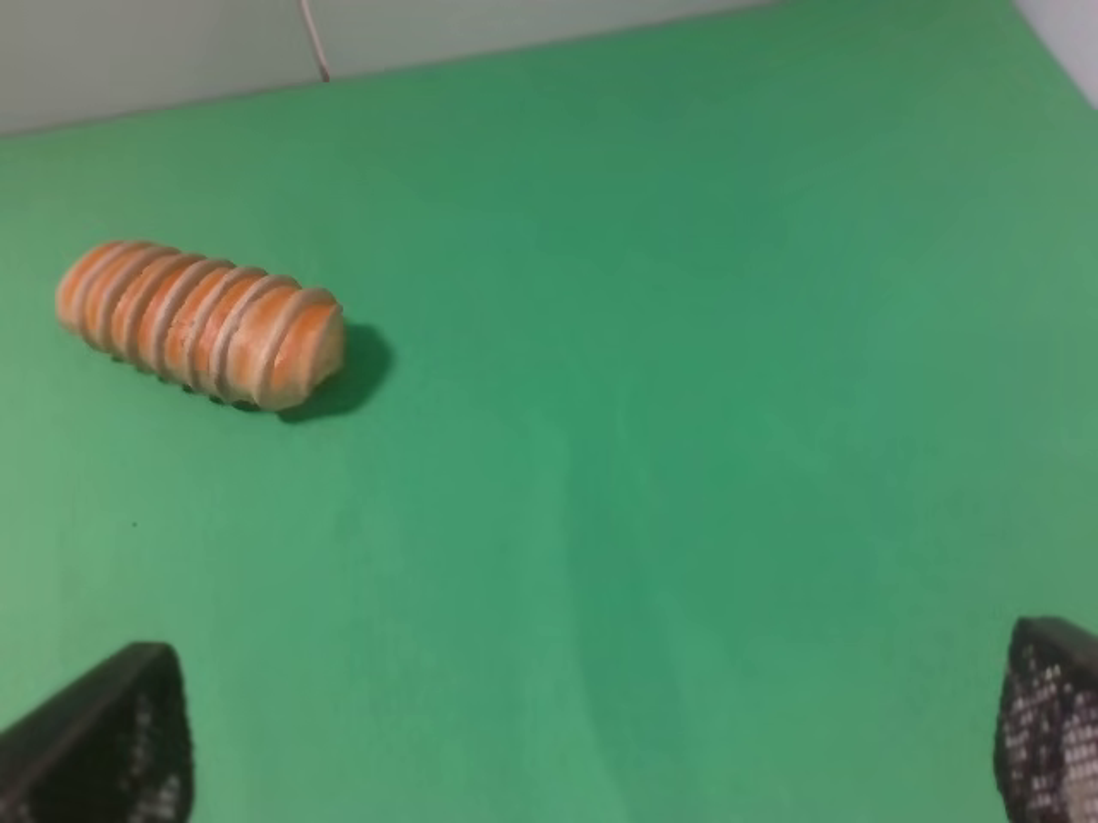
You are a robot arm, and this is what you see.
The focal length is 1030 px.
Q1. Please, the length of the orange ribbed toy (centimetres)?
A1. 13.7 centimetres

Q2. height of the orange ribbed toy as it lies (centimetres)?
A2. 4.6 centimetres

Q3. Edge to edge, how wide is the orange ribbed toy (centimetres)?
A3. 5.9 centimetres

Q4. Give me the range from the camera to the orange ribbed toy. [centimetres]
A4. 44.5 centimetres

